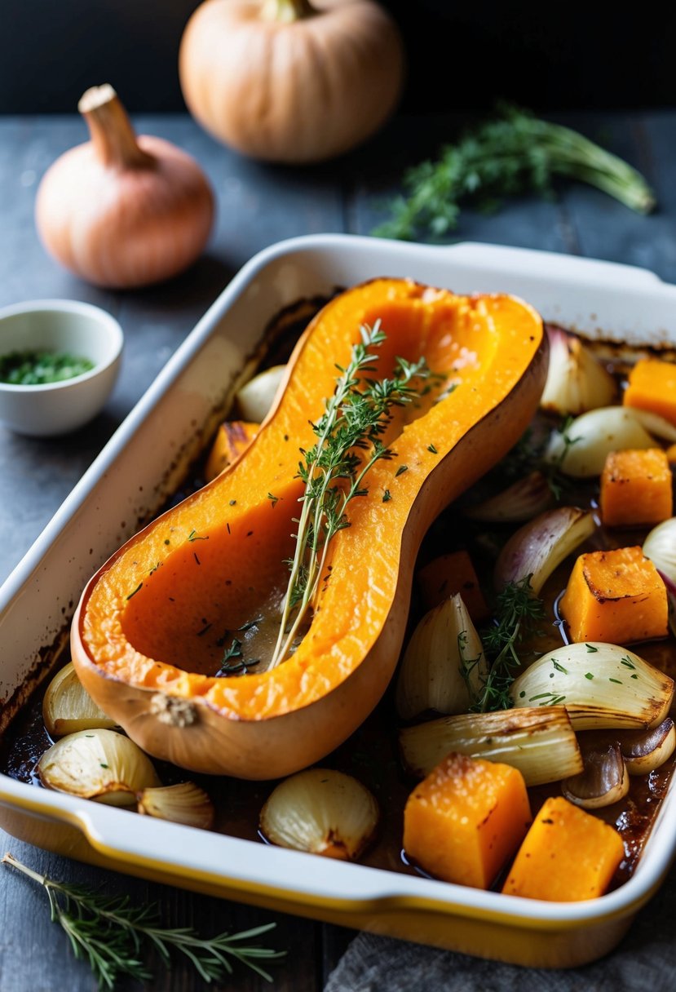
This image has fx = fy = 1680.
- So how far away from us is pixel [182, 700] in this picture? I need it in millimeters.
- Approximately 528 millimeters.
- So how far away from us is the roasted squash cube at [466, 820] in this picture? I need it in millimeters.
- Approximately 529 millimeters.
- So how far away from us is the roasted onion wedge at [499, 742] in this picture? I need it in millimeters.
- Approximately 560 millimeters.
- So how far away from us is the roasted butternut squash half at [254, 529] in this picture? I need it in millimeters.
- Approximately 604 millimeters.
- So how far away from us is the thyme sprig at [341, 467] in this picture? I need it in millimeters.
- Approximately 605 millimeters.
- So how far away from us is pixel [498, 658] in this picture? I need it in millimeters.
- Approximately 596 millimeters.
